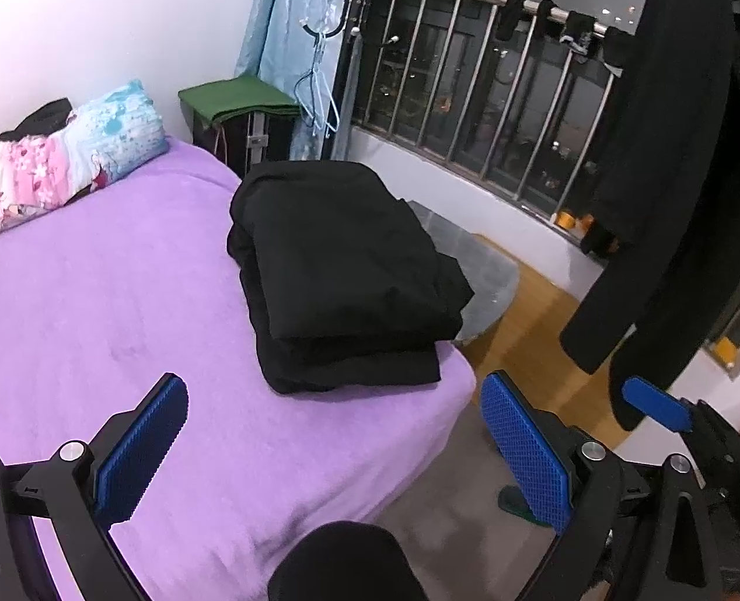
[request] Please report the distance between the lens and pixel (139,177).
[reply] approximately 855 mm
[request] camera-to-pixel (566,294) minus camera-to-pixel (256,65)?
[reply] approximately -357 mm
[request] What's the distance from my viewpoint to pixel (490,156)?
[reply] approximately 964 mm
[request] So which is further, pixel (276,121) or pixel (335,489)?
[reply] pixel (276,121)
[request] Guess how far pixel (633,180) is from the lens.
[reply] approximately 489 mm
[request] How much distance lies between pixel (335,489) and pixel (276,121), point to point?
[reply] approximately 1104 mm
